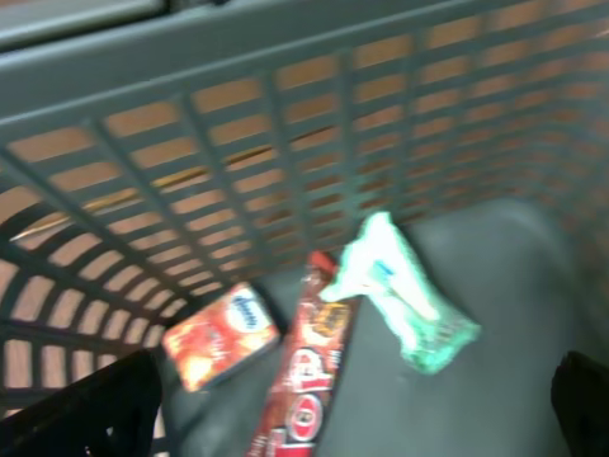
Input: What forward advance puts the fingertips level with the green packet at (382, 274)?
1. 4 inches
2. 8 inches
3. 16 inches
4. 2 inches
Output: 2.
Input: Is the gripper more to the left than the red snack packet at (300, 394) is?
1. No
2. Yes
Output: 1.
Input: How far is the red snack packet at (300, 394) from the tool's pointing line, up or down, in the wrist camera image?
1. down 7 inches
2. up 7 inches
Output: 1.
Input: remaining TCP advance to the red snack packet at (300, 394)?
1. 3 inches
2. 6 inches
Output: 2.
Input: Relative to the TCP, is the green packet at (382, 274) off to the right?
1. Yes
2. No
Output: 1.
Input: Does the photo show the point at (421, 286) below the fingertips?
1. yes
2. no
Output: 2.
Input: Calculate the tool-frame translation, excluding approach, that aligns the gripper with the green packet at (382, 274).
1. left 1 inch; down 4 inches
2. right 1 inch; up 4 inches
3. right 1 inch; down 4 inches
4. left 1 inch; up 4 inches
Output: 3.
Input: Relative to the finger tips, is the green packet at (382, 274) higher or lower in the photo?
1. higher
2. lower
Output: 1.
